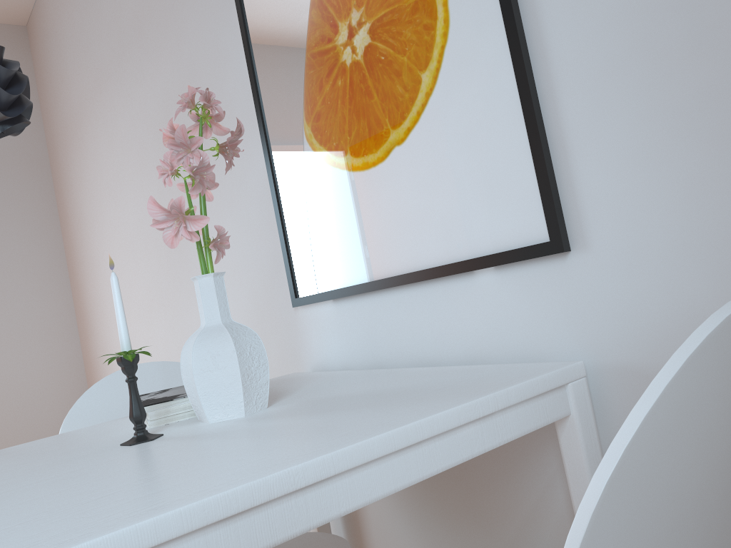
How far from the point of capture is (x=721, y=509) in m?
0.49

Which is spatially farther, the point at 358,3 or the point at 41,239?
the point at 41,239

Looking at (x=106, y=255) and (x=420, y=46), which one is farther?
(x=106, y=255)

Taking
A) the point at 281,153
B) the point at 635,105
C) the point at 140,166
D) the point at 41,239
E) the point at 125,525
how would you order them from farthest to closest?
the point at 41,239 → the point at 140,166 → the point at 281,153 → the point at 635,105 → the point at 125,525

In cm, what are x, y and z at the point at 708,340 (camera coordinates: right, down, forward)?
(24, 5, 42)

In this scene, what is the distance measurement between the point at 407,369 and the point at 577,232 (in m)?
0.43

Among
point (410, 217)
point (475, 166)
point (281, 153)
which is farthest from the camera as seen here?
point (281, 153)

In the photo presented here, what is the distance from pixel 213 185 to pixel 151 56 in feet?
4.34

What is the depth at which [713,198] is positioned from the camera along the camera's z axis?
2.58ft

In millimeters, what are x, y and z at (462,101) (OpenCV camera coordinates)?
(198, -281, 1075)

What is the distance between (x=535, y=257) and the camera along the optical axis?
0.99m

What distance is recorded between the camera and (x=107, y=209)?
2750 millimetres

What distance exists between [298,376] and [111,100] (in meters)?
1.62

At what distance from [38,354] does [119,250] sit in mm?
1023

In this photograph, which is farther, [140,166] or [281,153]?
[140,166]

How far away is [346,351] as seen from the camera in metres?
1.45

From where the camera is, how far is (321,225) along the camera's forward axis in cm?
145

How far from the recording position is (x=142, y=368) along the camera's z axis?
150 cm

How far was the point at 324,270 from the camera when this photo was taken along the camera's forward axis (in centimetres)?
147

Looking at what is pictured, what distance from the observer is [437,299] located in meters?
1.20

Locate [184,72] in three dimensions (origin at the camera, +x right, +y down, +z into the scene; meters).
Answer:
(-0.50, -0.60, 1.96)

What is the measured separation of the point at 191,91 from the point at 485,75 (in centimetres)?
49

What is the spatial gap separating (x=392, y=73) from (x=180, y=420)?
750 millimetres
